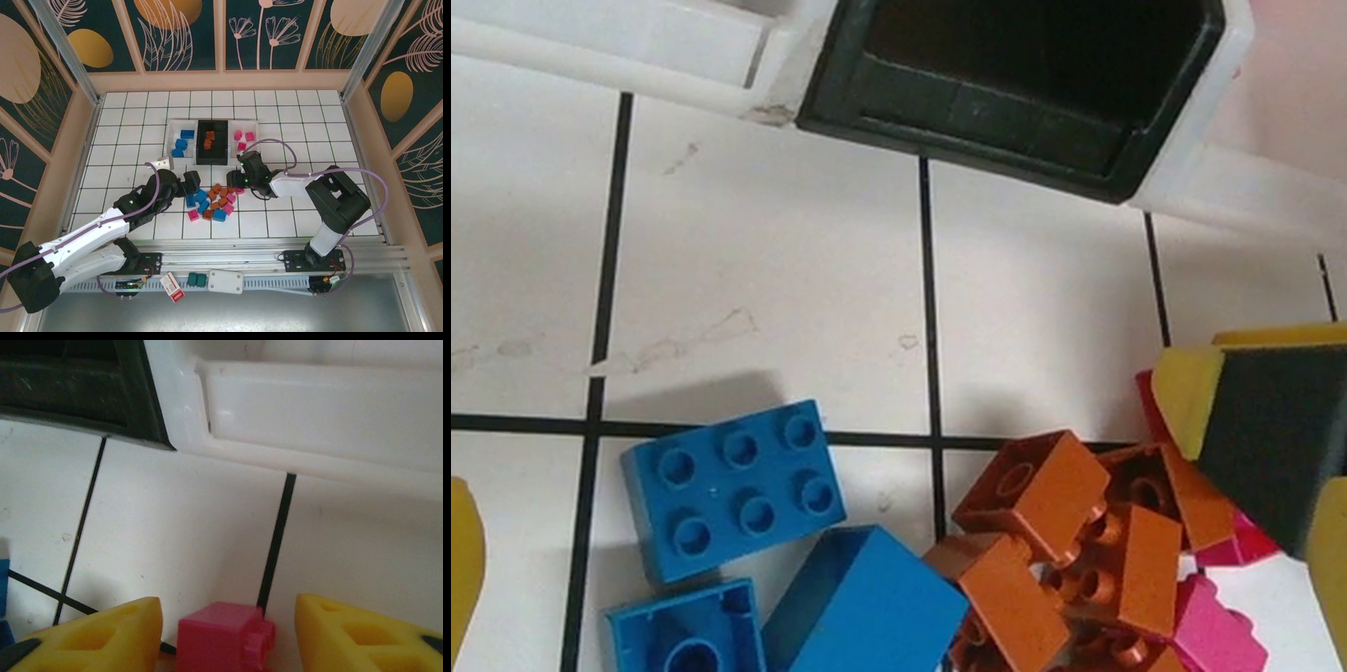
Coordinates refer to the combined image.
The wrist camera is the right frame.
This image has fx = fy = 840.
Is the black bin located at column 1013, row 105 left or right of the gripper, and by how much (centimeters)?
3.8 cm to the right, roughly.
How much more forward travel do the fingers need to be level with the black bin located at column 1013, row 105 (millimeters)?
Approximately 177 mm.
